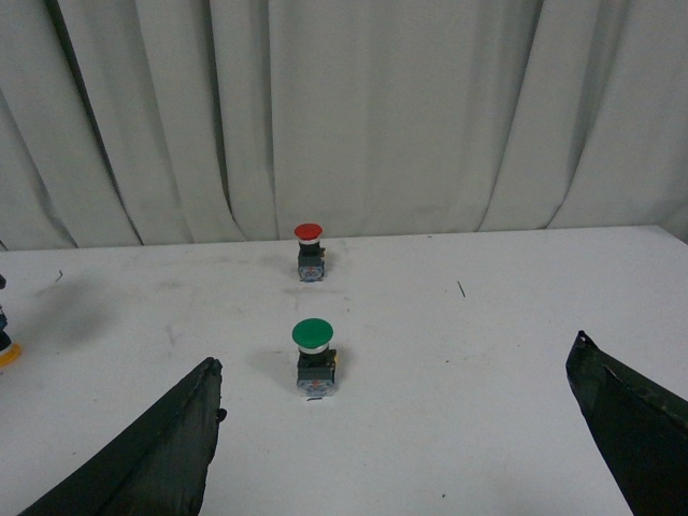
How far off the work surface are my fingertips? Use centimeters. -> 26.3
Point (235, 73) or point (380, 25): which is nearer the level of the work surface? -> point (235, 73)
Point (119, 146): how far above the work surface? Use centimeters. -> 17.4
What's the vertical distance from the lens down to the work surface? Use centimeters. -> 33.4
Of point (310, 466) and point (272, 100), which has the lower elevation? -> point (310, 466)
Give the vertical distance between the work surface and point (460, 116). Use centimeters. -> 19.8
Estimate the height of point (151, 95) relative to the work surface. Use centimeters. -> 23.8
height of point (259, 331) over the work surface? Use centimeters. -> 0.0
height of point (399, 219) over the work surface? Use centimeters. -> 3.5
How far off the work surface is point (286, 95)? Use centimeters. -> 23.4
